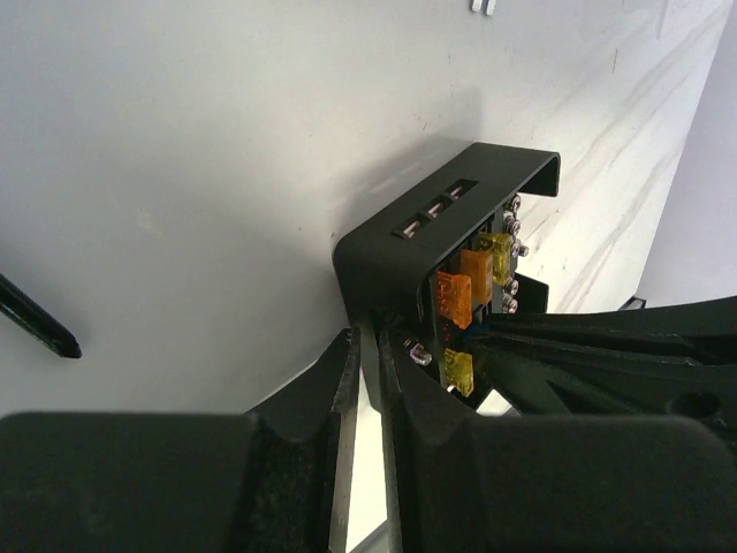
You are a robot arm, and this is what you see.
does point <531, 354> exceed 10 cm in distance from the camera Yep.
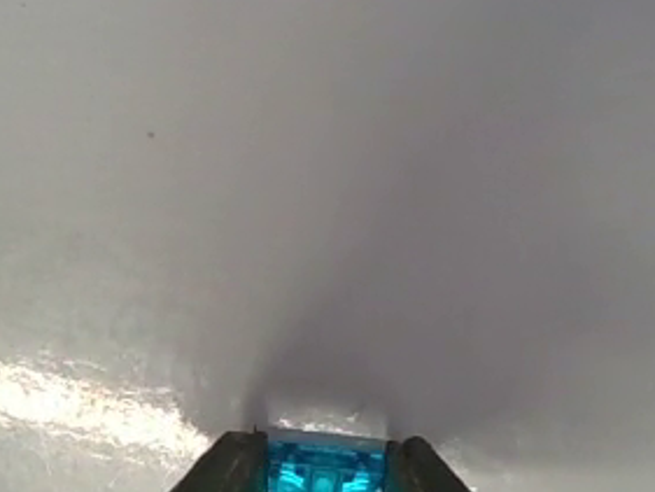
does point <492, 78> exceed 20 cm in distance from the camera Nope.
